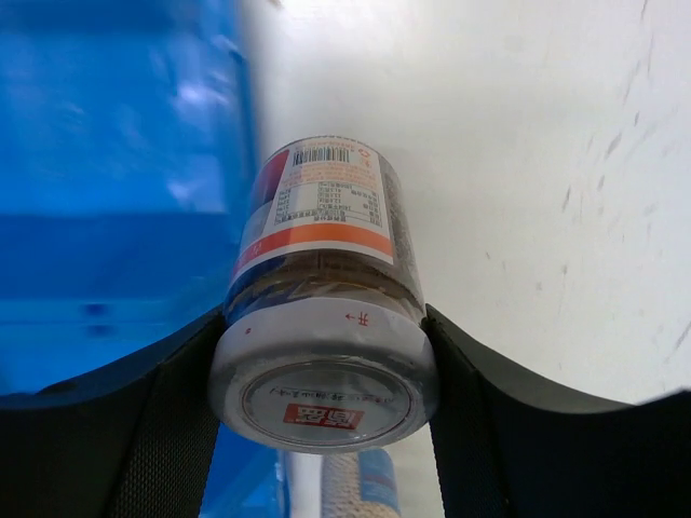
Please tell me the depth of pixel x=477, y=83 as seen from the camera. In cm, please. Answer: 25.8 centimeters.
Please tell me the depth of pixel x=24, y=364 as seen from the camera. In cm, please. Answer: 33.1 centimeters.
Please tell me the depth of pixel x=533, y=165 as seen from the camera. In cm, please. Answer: 28.2 centimeters.
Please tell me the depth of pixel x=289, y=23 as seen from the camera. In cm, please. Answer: 24.0 centimeters.
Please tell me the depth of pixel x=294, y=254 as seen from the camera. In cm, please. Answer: 12.1 centimeters.
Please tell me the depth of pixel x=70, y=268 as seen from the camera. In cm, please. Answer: 21.8 centimeters.
